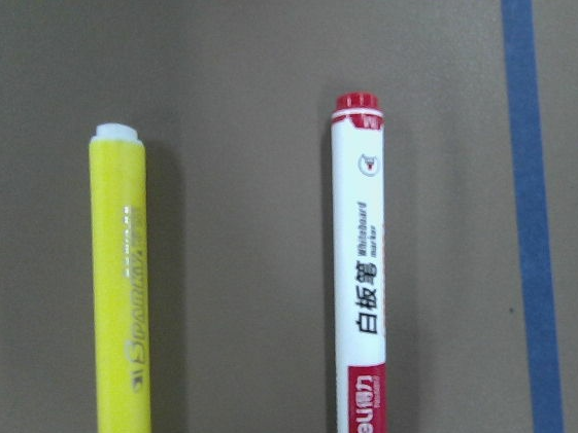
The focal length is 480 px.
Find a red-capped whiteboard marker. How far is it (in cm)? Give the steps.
Location: (359, 200)
Endpoints: (335, 292), (384, 292)
Size in pixels = 384 − 335 = 49 px
Real size ≈ 1.4 cm
Distance from the camera = focal length × real size ÷ size in pixels = 480 × 1.4 ÷ 49 = 13.7 cm
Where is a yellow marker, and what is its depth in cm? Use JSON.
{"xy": [115, 147], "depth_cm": 14.2}
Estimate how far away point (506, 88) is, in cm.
15.6
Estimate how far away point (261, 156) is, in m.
0.155
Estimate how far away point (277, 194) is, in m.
0.156
